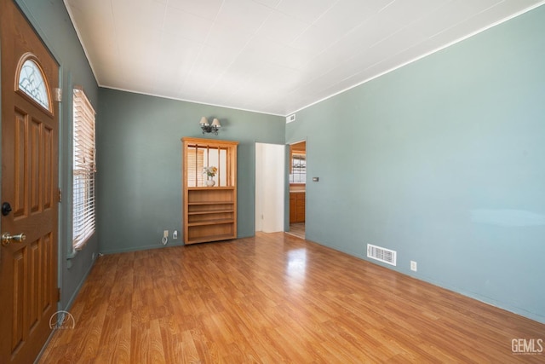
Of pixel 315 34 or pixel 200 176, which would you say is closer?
pixel 315 34

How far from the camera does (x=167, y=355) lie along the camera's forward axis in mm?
1688

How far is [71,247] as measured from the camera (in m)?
2.26

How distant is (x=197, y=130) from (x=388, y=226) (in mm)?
3683

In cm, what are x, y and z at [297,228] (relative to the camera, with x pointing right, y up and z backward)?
(63, -117, -611)

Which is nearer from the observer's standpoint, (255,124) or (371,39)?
(371,39)

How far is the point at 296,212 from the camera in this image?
694 centimetres

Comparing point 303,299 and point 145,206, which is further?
point 145,206

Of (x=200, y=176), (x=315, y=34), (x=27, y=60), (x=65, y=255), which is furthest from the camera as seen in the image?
(x=200, y=176)

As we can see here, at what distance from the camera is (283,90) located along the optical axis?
413 cm

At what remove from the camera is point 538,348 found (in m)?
1.79

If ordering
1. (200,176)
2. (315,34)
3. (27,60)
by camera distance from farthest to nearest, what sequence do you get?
(200,176) → (315,34) → (27,60)

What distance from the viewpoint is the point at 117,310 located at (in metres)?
2.26

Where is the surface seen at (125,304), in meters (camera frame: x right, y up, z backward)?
(-1.43, -1.19, -2.38)

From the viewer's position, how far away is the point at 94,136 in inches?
142

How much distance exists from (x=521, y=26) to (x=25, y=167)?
13.1 ft

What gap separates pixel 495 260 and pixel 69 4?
4.57 metres

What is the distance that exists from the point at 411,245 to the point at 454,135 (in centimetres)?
138

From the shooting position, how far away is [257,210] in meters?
5.81

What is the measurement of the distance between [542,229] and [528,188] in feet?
1.18

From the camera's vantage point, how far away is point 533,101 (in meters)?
2.16

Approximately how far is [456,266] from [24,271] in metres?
3.67

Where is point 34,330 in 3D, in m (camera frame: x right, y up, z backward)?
(-1.48, -0.92, -1.53)
